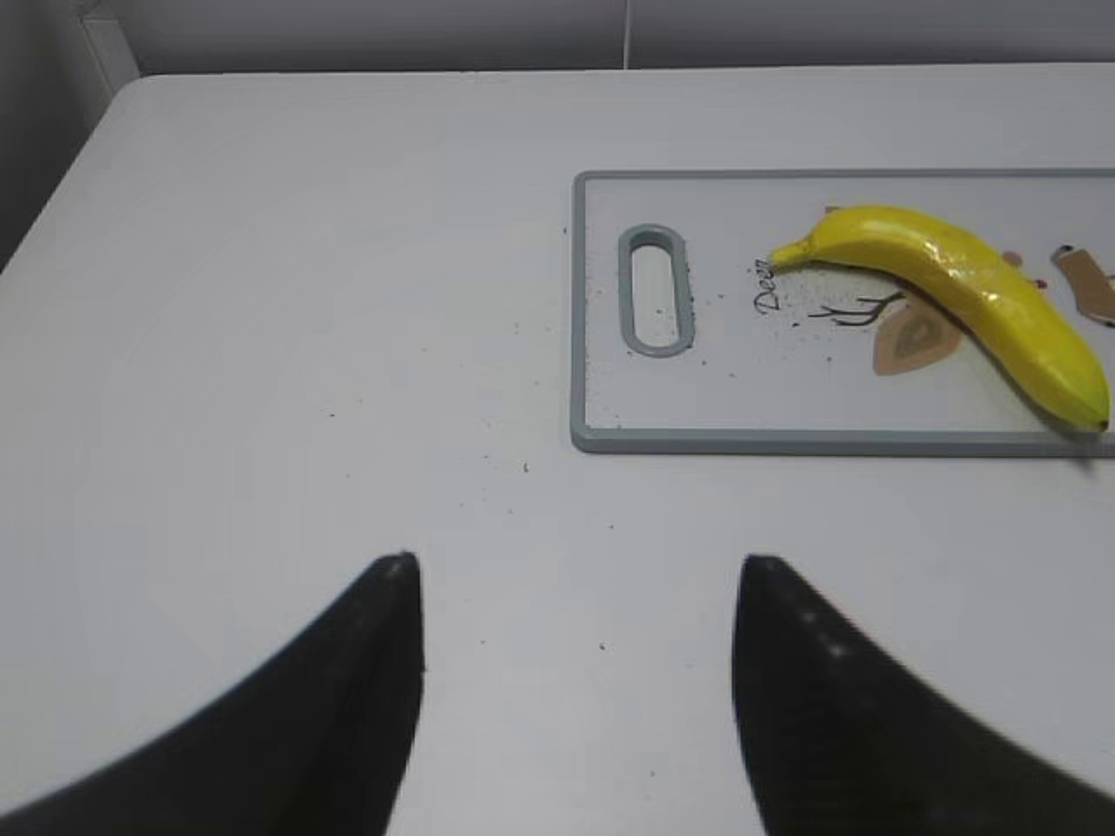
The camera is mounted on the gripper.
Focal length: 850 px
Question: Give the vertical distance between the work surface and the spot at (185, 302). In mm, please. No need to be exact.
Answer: It's 0 mm up.

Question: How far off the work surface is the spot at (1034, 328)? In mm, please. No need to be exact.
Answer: It's 37 mm up.

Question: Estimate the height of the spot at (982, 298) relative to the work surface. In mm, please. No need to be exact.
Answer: Its height is 33 mm.

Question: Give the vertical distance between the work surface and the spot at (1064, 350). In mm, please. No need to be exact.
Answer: It's 37 mm up.

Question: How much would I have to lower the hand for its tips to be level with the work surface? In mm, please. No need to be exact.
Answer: I'd estimate 229 mm.

